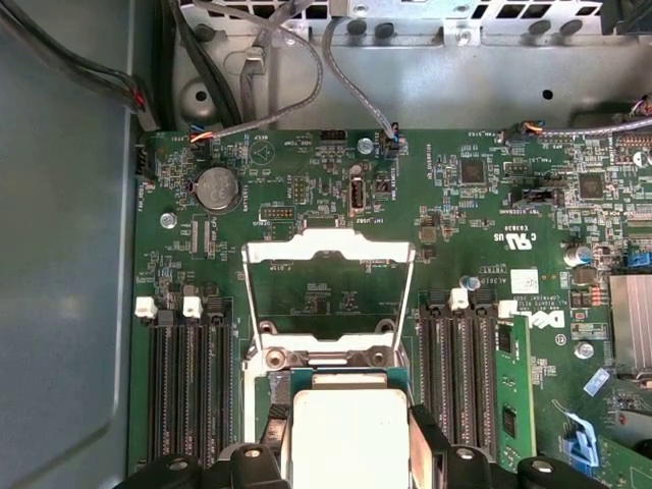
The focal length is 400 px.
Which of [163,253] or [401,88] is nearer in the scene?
[163,253]

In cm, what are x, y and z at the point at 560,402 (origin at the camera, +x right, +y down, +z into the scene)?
(10.9, 7.1, 18.5)

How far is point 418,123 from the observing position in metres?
0.212

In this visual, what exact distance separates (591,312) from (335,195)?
0.134 metres

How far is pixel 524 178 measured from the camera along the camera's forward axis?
0.195 meters

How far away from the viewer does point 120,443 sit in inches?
7.01

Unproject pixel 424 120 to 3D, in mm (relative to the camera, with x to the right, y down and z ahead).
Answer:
(52, -68, 213)

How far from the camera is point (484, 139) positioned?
0.197 meters

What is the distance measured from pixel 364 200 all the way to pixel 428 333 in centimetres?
6.8

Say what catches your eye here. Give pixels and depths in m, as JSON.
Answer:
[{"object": "cpu cover", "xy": [328, 243], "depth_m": 0.140}]

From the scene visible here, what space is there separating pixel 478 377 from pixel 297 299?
90mm

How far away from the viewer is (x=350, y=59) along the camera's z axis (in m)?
0.216

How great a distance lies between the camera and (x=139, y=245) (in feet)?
0.627

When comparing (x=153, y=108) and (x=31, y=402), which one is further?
(x=153, y=108)

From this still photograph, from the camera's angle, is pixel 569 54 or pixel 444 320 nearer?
pixel 444 320

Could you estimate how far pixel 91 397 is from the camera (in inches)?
6.25

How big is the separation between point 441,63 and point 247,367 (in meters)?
0.185

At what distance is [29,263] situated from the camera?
0.126 metres
